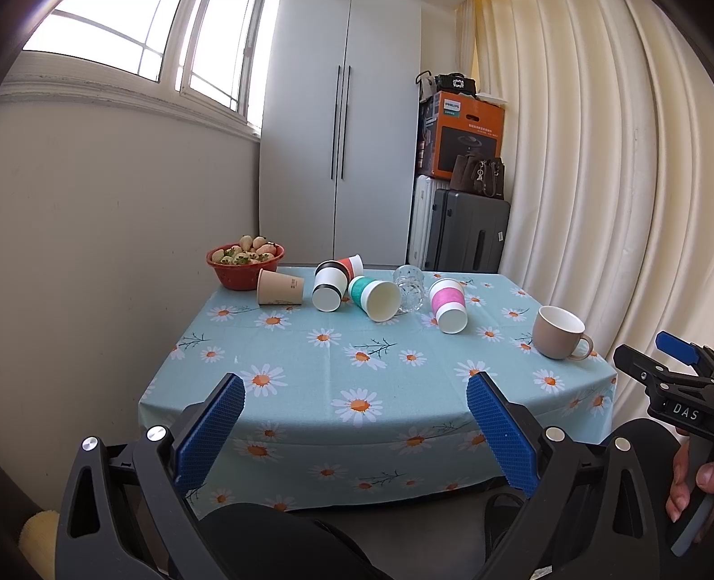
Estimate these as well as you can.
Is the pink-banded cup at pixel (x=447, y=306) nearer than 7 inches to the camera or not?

no

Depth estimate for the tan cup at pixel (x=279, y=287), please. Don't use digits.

twenty inches

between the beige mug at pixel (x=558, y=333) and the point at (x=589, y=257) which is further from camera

the point at (x=589, y=257)

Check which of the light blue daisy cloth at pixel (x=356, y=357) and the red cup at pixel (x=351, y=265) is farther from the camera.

the red cup

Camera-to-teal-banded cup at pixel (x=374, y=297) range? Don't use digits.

nineteen inches

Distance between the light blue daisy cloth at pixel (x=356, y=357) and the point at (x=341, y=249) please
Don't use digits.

sixty inches

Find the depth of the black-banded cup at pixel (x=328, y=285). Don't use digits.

twenty inches

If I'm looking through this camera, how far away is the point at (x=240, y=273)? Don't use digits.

twenty-one inches

